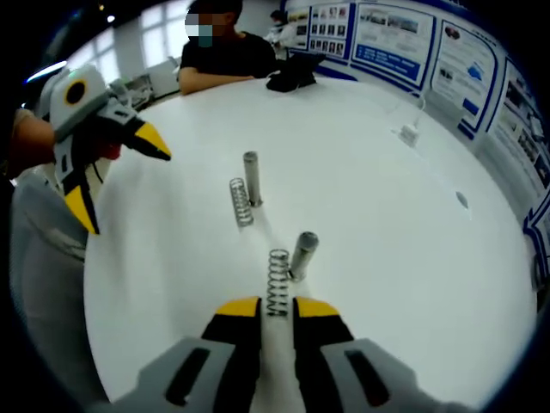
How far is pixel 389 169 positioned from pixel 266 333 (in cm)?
26.2

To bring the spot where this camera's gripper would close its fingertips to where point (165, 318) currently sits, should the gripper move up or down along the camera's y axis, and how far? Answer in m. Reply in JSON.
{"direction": "down", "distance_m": 0.025}

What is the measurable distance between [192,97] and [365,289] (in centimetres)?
60.9

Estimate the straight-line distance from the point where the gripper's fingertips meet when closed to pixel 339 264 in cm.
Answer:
5.5

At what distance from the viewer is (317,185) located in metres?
0.200

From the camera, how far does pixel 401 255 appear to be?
0.149 m

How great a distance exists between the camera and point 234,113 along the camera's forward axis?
322mm

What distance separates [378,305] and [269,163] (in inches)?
7.69

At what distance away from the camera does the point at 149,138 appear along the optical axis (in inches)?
4.87

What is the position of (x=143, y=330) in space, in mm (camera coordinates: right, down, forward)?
(-115, 101, 98)

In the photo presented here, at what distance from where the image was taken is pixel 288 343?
0.106 m

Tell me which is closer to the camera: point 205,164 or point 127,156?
point 205,164

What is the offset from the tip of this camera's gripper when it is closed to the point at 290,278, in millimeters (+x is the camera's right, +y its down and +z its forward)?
(6, -10, 11)

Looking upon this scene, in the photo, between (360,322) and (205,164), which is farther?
(205,164)

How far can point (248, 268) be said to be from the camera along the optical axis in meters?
0.142

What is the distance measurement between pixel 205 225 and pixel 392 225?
0.638 feet

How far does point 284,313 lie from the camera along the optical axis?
0.120 metres

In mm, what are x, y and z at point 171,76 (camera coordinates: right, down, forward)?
(-2407, -3087, 2665)

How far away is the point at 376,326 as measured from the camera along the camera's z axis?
0.363 feet

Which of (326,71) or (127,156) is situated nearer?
(127,156)

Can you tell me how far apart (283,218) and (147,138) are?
15.2cm

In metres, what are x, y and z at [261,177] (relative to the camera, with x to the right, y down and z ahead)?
(-0.019, -0.040, 0.205)

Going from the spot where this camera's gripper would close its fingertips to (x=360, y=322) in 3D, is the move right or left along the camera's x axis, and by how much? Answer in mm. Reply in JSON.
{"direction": "right", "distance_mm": 62}

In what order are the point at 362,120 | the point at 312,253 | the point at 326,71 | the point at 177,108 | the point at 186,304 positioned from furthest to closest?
the point at 326,71 → the point at 177,108 → the point at 362,120 → the point at 186,304 → the point at 312,253

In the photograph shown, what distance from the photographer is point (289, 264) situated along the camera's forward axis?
14.4cm

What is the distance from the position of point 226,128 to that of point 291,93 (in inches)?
10.27

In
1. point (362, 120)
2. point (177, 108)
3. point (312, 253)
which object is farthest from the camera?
point (177, 108)
